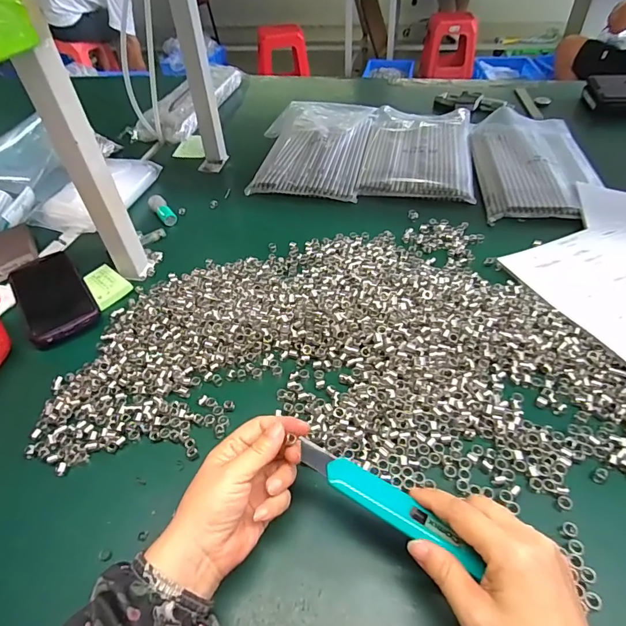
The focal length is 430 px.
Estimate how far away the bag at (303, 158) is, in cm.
79.3
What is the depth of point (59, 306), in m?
0.535
